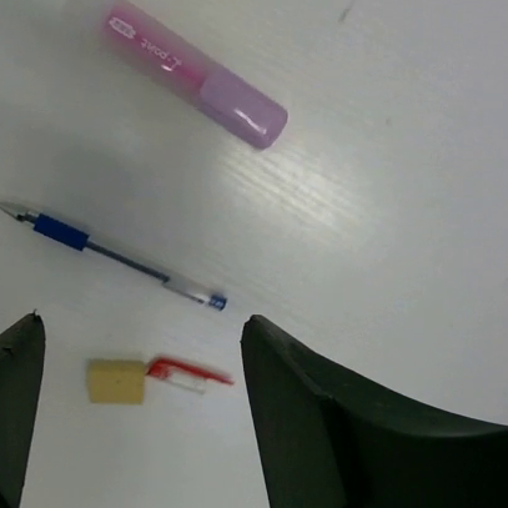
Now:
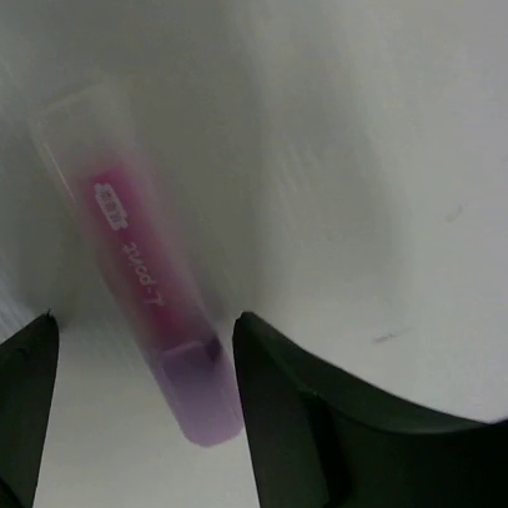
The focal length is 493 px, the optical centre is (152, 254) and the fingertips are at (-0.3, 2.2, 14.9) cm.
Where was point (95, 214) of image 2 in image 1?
[115, 35]
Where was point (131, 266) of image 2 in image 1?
[151, 52]
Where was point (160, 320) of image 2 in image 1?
[184, 73]
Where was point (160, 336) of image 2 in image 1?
[190, 80]
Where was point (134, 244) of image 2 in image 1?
[145, 39]
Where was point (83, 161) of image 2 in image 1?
[97, 12]
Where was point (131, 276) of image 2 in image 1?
[152, 58]
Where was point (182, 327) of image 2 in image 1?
[203, 70]
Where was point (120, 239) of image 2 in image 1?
[137, 40]
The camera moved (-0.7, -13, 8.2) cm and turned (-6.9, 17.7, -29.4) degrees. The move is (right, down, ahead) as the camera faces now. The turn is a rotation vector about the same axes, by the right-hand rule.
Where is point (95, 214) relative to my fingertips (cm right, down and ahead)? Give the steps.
Match in image 1: (115, 35)
Lens distortion: small
Without the rotation = (115, 35) rotated by (6.9, -17.7, 29.4) degrees = (98, -77)
Parallax in y = -77 − 214 = -291 px
Pixels from centre = -77 − 254 = -331 px
Depth = (focal length × move down − pixels from centre × move ahead) / parallax = (493 × (-13) − (-331) × 8.2) / (-291) = (-6409 − (-2714.2)) / (-291) = -3694.8 / (-291) = 12.7 cm
Right of the camera = (x − centre x) × depth / focal length = (95 − 152) × 12.7 / 493 = -1.5 cm
Down from the camera = (y − centre y) × depth / focal length = (214 − 254) × 12.7 / 493 = -1.0 cm
From the fingertips = (right, down, depth) − fingertips = (-1.5, -1.0, 12.7) − (-0.3, 2.2, 14.9) = (-1.2, -3.2, -2.2) cm
Would the fingertips close on that exact spot? no
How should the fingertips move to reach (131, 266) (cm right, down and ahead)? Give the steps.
Match in image 1: (151, 52)
Lens distortion: small
Without the rotation = (151, 52) rotated by (6.9, -17.7, 29.4) degrees = (122, -35)
Parallax in y = -35 − 266 = -301 px
Pixels from centre = -35 − 254 = -289 px
Depth = (focal length × move down − pixels from centre × move ahead) / parallax = (493 × (-13) − (-289) × 8.2) / (-301) = (-6409 − (-2369.8)) / (-301) = -4039.2 / (-301) = 13.4 cm
Right of the camera = (x − centre x) × depth / focal length = (131 − 152) × 13.4 / 493 = -0.6 cm
Down from the camera = (y − centre y) × depth / focal length = (266 − 254) × 13.4 / 493 = 0.3 cm
From the fingertips = (right, down, depth) − fingertips = (-0.6, 0.3, 13.4) − (-0.3, 2.2, 14.9) = (-0.3, -1.9, -1.5) cm
Would the fingertips close on that exact spot? no
